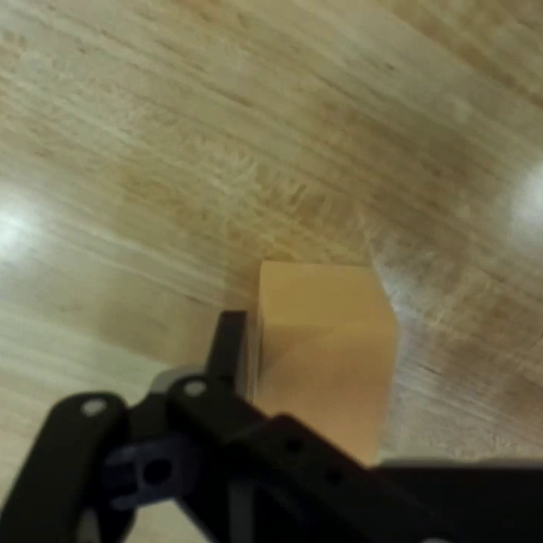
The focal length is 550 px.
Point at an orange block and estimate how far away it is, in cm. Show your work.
Location: (322, 372)
Edge pixels: (256, 353), (393, 368)
Apparent span = sqrt((393 - 256)^2 + (368 - 353)^2) = 138 px
True span: about 3.6 cm
Distance from the camera = focal length * true span / apparent span = 550 * 3.6 / 138 = 14.3 cm
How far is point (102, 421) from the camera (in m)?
0.10
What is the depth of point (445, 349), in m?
0.20
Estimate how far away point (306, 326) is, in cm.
13.8
